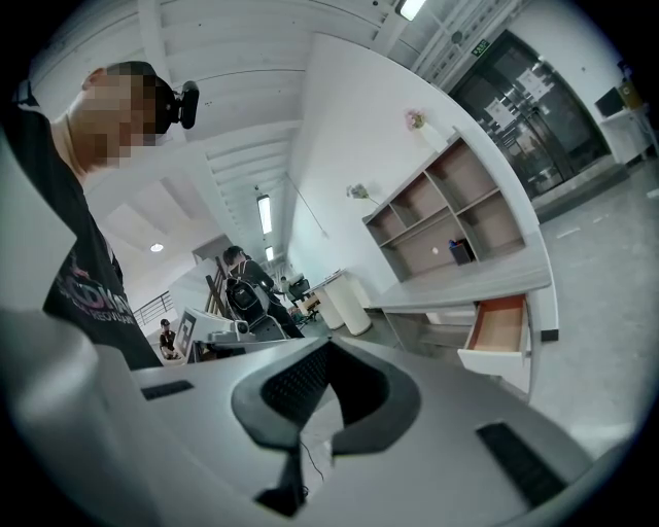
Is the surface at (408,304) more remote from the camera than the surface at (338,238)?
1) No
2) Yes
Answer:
1
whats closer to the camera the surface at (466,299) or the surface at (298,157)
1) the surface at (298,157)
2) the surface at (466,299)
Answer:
2
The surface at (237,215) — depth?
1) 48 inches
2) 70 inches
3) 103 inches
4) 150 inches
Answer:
2
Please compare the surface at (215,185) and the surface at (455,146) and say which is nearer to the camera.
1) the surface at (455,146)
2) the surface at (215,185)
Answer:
1
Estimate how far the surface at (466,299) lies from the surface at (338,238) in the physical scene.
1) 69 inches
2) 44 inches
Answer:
2
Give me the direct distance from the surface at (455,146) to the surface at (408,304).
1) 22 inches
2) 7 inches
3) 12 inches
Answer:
1
